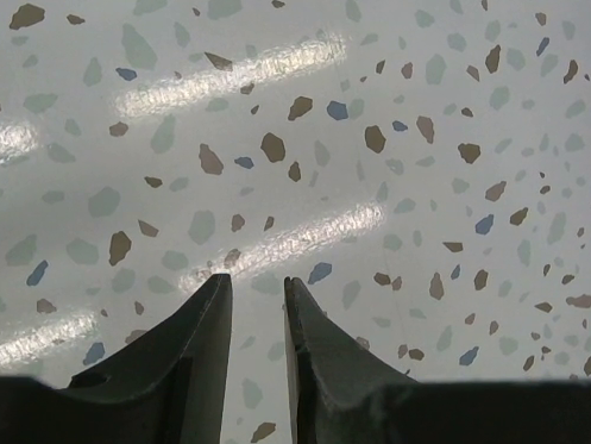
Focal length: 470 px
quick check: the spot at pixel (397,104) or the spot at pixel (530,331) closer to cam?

spot at pixel (397,104)

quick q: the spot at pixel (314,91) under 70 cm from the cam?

yes

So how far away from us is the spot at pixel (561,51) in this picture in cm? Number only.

35.2

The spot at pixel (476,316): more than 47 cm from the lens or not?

no

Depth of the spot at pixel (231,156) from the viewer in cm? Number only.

28.3

